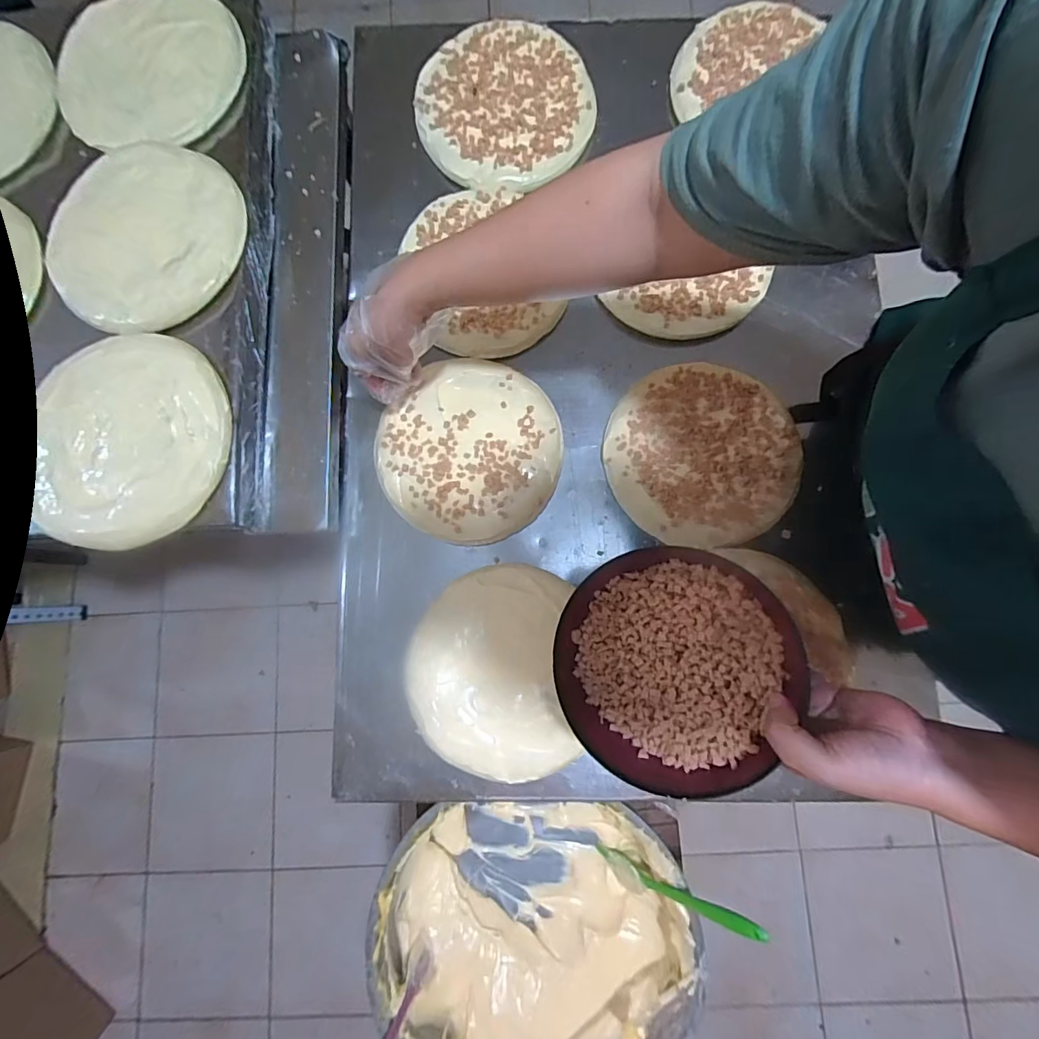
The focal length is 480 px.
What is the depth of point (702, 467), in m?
0.496
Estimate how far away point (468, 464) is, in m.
0.506
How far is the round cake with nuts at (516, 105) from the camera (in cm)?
56.0
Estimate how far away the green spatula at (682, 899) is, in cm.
56.6
